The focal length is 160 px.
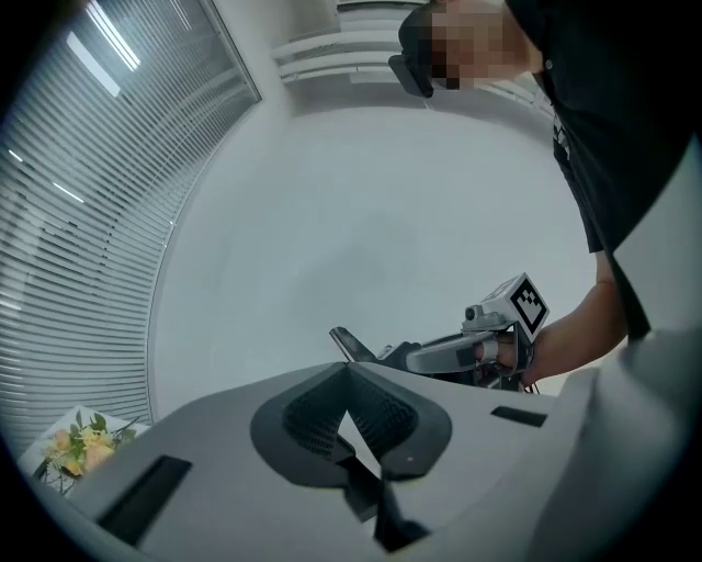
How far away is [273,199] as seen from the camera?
753 mm

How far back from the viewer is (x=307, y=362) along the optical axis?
0.570 metres

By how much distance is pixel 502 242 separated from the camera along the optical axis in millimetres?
570

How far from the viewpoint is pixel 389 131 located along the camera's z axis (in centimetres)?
78.8

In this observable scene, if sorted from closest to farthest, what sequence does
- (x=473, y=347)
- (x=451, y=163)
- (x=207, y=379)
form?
1. (x=473, y=347)
2. (x=207, y=379)
3. (x=451, y=163)

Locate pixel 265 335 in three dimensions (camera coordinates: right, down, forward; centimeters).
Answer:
(-34.1, 22.3, 61.1)

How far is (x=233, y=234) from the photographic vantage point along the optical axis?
0.728 meters

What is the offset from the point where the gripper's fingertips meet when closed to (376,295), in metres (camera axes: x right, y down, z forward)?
(0.088, 0.002, 0.479)

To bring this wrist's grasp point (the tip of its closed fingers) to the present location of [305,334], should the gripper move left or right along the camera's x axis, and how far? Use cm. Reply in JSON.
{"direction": "left", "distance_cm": 17.5}

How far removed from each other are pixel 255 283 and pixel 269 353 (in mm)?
304

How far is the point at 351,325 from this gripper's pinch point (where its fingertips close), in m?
0.480

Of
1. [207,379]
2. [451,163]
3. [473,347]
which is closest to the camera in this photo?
[473,347]

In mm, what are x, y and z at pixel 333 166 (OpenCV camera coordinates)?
(-83, -591, 754)

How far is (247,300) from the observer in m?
0.653

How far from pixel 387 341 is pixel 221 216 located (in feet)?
3.012

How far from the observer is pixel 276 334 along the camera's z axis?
606 millimetres

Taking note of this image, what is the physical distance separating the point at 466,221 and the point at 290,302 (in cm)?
81.4

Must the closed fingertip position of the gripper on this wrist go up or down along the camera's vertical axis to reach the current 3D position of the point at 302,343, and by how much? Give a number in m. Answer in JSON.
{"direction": "down", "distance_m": 0.182}

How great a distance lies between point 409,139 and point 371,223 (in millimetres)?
636

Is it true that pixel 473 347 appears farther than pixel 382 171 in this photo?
No

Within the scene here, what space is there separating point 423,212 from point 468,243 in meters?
0.227

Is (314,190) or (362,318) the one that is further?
(314,190)

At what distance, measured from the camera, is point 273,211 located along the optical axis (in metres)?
0.734

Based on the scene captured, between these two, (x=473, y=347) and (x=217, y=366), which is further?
(x=217, y=366)

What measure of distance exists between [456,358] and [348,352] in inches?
5.23

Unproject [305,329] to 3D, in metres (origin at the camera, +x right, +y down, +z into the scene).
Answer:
(-0.167, 0.186, 0.596)

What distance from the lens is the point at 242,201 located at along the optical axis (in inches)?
30.17
